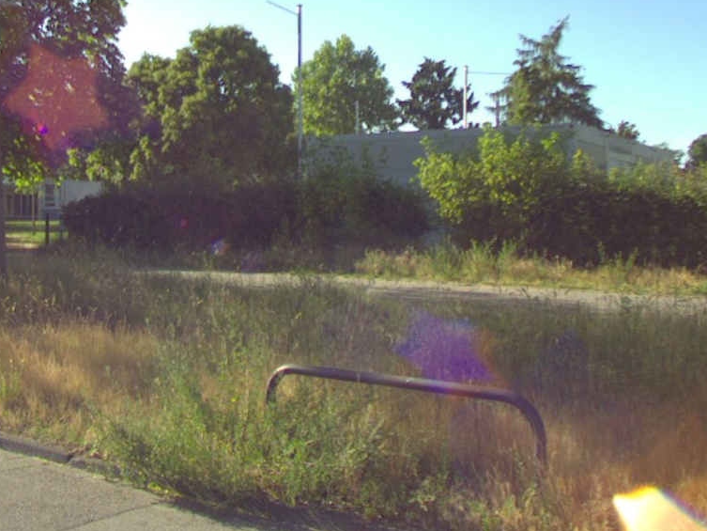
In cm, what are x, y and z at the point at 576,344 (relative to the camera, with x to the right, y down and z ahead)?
(171, 59, 822)

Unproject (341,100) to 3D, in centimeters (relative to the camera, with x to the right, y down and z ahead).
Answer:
(-89, -1132, 6706)

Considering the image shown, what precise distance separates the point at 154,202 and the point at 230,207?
2055 millimetres

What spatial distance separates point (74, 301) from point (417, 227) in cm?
894

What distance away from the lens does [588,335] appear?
804cm

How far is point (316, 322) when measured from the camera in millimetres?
8926

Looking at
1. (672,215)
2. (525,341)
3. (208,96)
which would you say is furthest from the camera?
(208,96)

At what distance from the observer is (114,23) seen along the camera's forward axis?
27450mm

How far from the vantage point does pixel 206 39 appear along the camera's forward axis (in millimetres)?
39308

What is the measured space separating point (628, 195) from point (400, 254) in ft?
11.6

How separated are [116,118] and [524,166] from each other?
54.7ft

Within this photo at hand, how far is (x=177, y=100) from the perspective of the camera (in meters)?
39.1

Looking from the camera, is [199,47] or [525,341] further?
[199,47]

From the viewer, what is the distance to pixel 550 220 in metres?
16.2

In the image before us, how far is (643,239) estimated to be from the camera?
51.7 feet

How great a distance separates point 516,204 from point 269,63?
25.6 metres

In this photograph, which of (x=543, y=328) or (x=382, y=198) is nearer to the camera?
(x=543, y=328)

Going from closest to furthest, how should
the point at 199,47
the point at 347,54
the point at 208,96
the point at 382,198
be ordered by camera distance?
the point at 382,198 < the point at 208,96 < the point at 199,47 < the point at 347,54

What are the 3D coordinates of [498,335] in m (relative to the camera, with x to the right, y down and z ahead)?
(1.17, 0.55, 8.57)

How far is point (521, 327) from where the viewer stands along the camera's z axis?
9403 millimetres

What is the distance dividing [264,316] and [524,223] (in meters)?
7.56

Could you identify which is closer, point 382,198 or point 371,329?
point 371,329

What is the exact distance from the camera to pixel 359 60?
225ft
